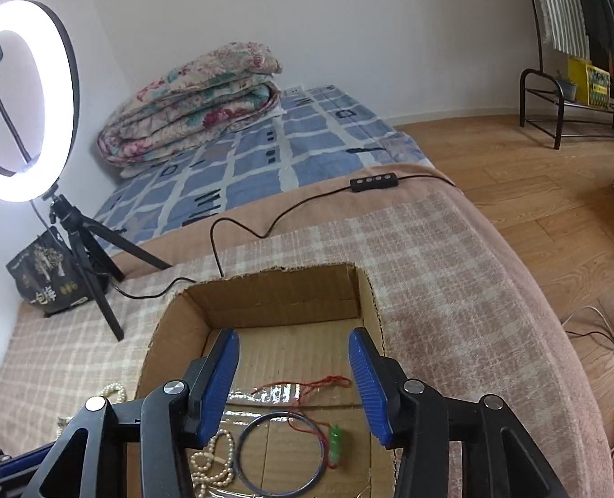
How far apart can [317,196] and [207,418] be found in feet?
1.176

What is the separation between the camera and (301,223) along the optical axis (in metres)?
0.362

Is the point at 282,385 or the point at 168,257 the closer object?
the point at 282,385

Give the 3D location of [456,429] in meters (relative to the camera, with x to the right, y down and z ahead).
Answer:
(0.045, 0.052, 0.060)

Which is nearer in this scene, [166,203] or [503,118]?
[166,203]

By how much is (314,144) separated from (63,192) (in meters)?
0.841

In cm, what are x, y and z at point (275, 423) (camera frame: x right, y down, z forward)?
(-2.2, 13.1, 17.9)

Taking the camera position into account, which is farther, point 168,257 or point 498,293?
point 168,257

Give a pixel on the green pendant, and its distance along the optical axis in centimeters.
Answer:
(336, 448), 15.6 centimeters

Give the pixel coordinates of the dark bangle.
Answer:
[282,454]

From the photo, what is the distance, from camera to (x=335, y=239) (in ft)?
1.054

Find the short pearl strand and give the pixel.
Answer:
(209,457)

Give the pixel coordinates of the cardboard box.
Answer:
(363,297)

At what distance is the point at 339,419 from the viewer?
17.2 centimetres

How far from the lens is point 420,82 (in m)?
1.238

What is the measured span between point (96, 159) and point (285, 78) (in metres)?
0.955

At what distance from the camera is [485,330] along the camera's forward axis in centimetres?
18.7

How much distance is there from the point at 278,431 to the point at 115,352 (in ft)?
0.793

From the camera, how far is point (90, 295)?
1.191ft

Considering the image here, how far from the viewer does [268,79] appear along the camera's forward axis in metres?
0.820

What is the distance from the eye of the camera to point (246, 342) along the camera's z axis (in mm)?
242
